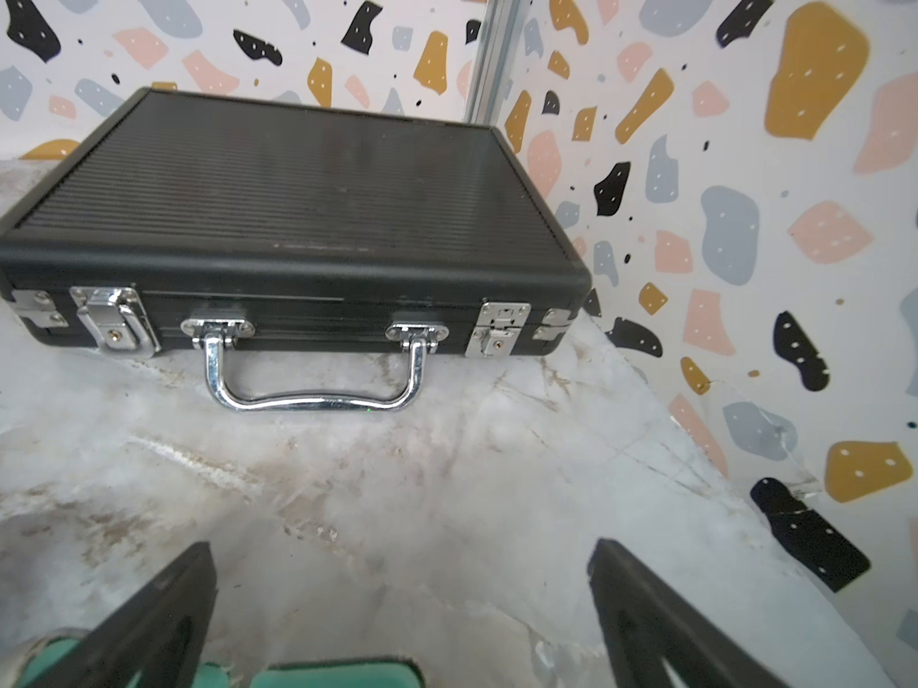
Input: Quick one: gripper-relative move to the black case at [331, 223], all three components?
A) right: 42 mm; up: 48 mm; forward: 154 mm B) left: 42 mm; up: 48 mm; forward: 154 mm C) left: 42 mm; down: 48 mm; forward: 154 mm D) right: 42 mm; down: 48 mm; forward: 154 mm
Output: B) left: 42 mm; up: 48 mm; forward: 154 mm
